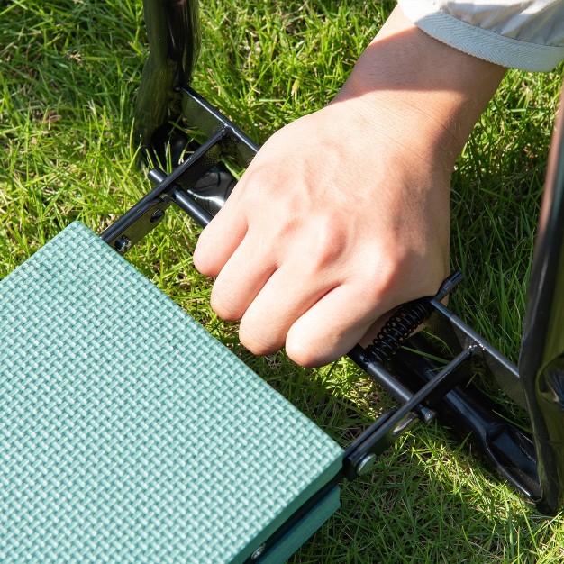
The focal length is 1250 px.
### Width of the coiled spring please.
1.4 centimetres, roughly.

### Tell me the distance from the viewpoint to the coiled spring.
The depth is 68.3 centimetres.

